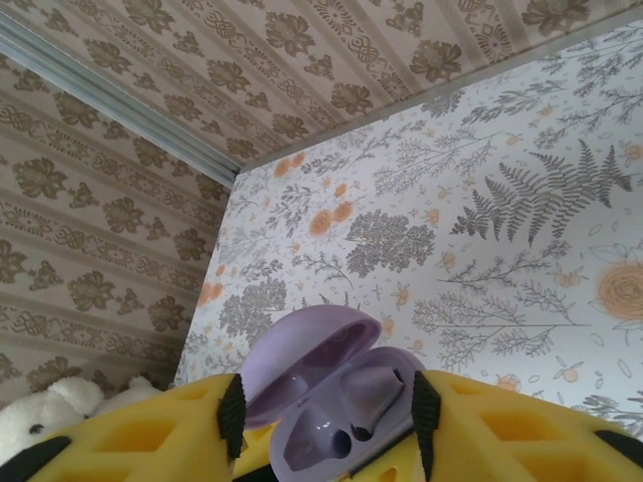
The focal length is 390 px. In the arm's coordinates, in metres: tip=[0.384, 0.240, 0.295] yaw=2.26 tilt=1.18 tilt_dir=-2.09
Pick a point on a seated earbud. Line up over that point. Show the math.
Seated earbud: at (377, 391)
Going straight down, the gripper lands at: (357, 397)
Gap right in the image ≈ 0.003 m
Gap up in the image ≈ 0.001 m
Image right, in the arm's axes = (cos(yaw), sin(yaw)) = (cos(2.26), sin(2.26)) = (-0.636, 0.772)
Image up, in the arm's axes = (-sin(yaw), cos(yaw)) = (-0.772, -0.636)
Move = gap right × image right + gap up × image up = 0.003 × (-0.636, 0.772) + 0.001 × (-0.772, -0.636) = (-0.003, 0.002) m
New position = tip + move = (0.384, 0.240) + (-0.003, 0.002) = (0.381, 0.242) m
Distance to move = √((-0.003)² + 0.002²) = 0.004 m
Lined up already (within 0.02 m)? 0.004 < 0.02, so yes
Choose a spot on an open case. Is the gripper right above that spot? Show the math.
Open case: at (322, 447)
Going straight down, the gripper lands at: (357, 397)
Gap right in the image ≈ -0.015 m
Gap up in the image ≈ -0.010 m
Image right, in the arm's axes = (cos(yaw), sin(yaw)) = (cos(2.26), sin(2.26)) = (-0.636, 0.772)
Image up, in the arm's axes = (-sin(yaw), cos(yaw)) = (-0.772, -0.636)
Move = gap right × image right + gap up × image up = -0.015 × (-0.636, 0.772) + (-0.010) × (-0.772, -0.636) = (0.017, -0.005) m
New position = tip + move = (0.384, 0.240) + (0.017, -0.005) = (0.401, 0.235) m
Distance to move = √(0.017² + (-0.005)²) = 0.018 m
Lined up (within 0.02 m)? 0.018 < 0.02, so yes
